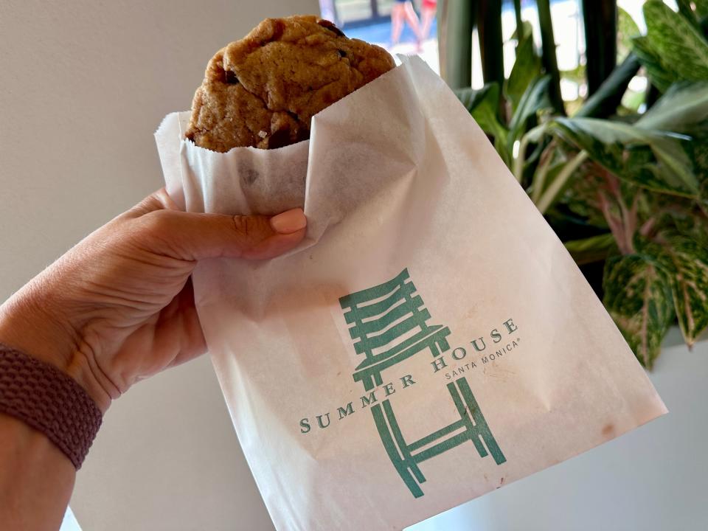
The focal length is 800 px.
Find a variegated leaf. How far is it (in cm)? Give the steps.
Pixel: (639, 303)
Opposite edges: (626, 256), (653, 363)
Apparent size = √((653 − 626)² + (363 − 256)²) = 110 px
Actual size ≈ 11.9 cm
Distance = focal length × actual size ÷ apparent size = 800 × 11.9 ÷ 110 = 86.5 cm
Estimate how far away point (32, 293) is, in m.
0.692
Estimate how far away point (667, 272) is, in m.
0.863
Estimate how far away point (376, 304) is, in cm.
65.6
